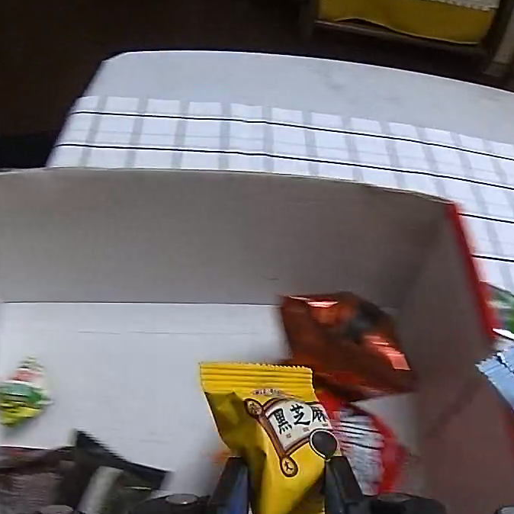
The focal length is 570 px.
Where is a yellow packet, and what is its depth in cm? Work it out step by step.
Location: (272, 421)
Edge pixels: (233, 451), (327, 417)
Apparent span = √((327 − 233)² + (451 − 417)²) = 100 px
Real span ≈ 2.9 cm
Distance = focal length × real span ÷ apparent span = 570 × 2.9 ÷ 100 = 16.5 cm
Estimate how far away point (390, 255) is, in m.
0.35
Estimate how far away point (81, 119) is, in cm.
46.0
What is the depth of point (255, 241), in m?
0.33
